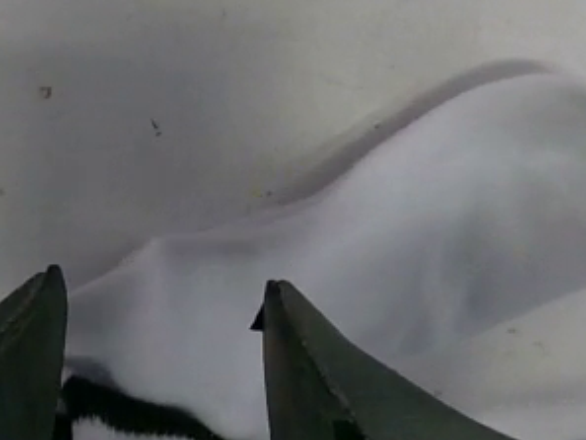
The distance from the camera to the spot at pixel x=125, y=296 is 178 mm.
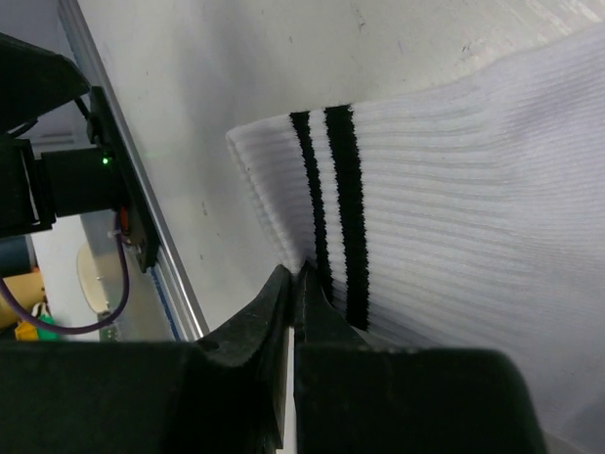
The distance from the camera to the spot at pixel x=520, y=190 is 77 mm.
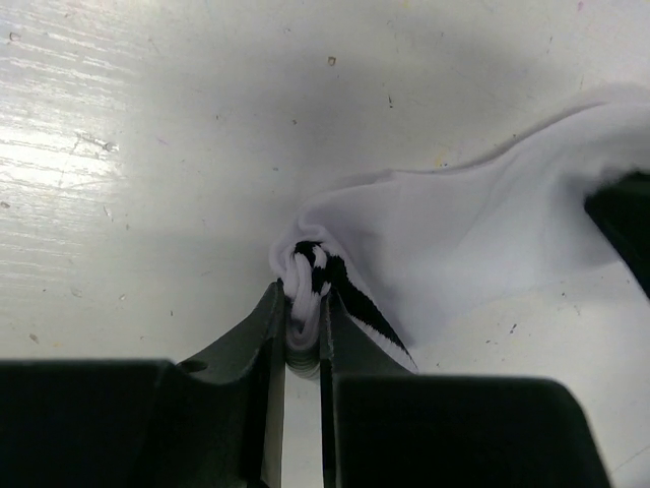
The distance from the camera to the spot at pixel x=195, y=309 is 156 mm.
